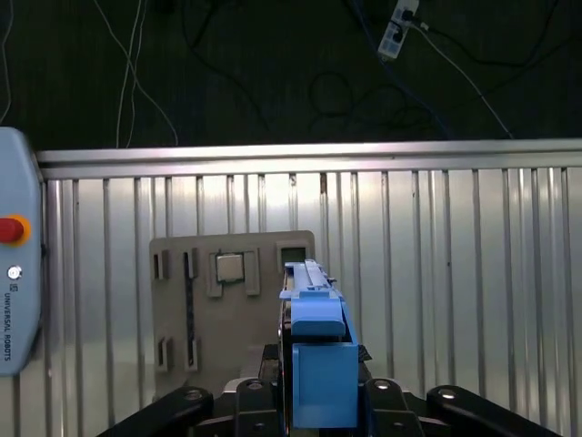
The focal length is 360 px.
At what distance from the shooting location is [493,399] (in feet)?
1.530

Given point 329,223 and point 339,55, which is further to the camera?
point 339,55

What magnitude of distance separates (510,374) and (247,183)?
425 mm

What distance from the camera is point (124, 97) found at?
1303mm

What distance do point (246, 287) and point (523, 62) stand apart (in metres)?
1.461

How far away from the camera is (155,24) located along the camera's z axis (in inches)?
51.27

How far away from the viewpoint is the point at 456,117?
133.1 centimetres

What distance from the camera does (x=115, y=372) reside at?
1.505 ft

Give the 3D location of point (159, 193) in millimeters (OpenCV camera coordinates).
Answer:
(-166, -37, 464)

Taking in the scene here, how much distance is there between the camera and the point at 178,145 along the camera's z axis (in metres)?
1.304

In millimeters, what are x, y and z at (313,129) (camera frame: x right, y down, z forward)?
(89, -337, 1311)

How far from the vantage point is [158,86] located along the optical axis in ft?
4.271

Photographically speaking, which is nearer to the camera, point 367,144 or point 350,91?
point 367,144

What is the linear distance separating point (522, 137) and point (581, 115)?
23.9 centimetres

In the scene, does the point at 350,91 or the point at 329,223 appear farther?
the point at 350,91

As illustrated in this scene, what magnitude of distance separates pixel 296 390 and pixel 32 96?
160.5 centimetres

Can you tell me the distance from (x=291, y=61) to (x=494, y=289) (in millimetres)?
1100

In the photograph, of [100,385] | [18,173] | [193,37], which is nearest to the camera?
[18,173]

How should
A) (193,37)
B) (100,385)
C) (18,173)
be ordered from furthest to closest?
1. (193,37)
2. (100,385)
3. (18,173)

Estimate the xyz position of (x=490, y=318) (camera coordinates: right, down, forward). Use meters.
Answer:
(0.264, 0.125, 0.469)

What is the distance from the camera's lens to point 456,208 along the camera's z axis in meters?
0.472

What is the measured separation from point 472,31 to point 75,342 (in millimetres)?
1558

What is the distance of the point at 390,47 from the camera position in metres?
1.312
